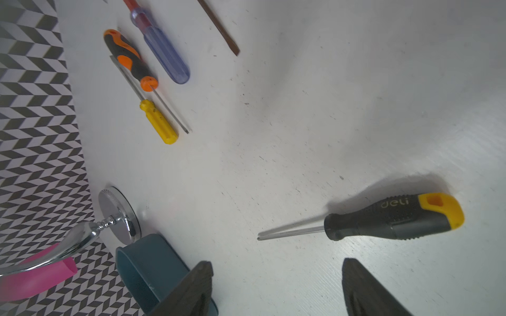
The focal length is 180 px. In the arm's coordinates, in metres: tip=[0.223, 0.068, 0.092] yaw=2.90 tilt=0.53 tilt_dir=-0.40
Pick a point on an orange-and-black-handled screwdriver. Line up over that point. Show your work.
Orange-and-black-handled screwdriver: pixel (404, 216)
Spot straight below the gripper: (318, 191)
Offset right in the picture ≈ 0.060 m
Offset up in the picture ≈ 0.011 m, ignoring height (the point only appears below the landing spot because of the viewpoint)
Picture right, in the arm's axes = (cos(yaw), sin(yaw)) = (cos(2.90), sin(2.90)) = (-0.971, 0.239)
Picture up, in the arm's axes = (-sin(yaw), cos(yaw)) = (-0.239, -0.971)
Move = offset right × picture right + offset up × picture up = 0.060 × (-0.971, 0.239) + 0.011 × (-0.239, -0.971) = (-0.061, 0.004) m
Goal = tip + move = (0.223, 0.068) + (-0.061, 0.004) = (0.162, 0.072) m
Distance to move = √((-0.061)² + 0.004²) = 0.061 m
Lined up before the move (within 0.02 m)? 0.061 ≥ 0.02, so no
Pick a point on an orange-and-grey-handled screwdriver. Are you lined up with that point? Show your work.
Orange-and-grey-handled screwdriver: pixel (125, 54)
Spot straight below the gripper: (318, 191)
Offset right in the picture ≈ -0.239 m
Offset up in the picture ≈ 0.117 m
Picture right, in the arm's axes = (cos(yaw), sin(yaw)) = (cos(2.90), sin(2.90)) = (-0.971, 0.239)
Picture up, in the arm's axes = (-sin(yaw), cos(yaw)) = (-0.239, -0.971)
Move = offset right × picture right + offset up × picture up = -0.239 × (-0.971, 0.239) + 0.117 × (-0.239, -0.971) = (0.204, -0.171) m
Goal = tip + move = (0.223, 0.068) + (0.204, -0.171) = (0.427, -0.103) m
Distance to move = √(0.204² + (-0.171)²) = 0.266 m
Lined up (within 0.02 m)? 0.266 ≥ 0.02, so no
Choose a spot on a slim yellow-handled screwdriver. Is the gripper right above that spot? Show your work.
Slim yellow-handled screwdriver: pixel (155, 116)
Spot straight below the gripper: (318, 191)
Offset right in the picture ≈ -0.217 m
Offset up in the picture ≈ 0.049 m
Picture right, in the arm's axes = (cos(yaw), sin(yaw)) = (cos(2.90), sin(2.90)) = (-0.971, 0.239)
Picture up, in the arm's axes = (-sin(yaw), cos(yaw)) = (-0.239, -0.971)
Move = offset right × picture right + offset up × picture up = -0.217 × (-0.971, 0.239) + 0.049 × (-0.239, -0.971) = (0.199, -0.099) m
Goal = tip + move = (0.223, 0.068) + (0.199, -0.099) = (0.422, -0.031) m
Distance to move = √(0.199² + (-0.099)²) = 0.222 m
Lined up (within 0.02 m)? 0.222 ≥ 0.02, so no
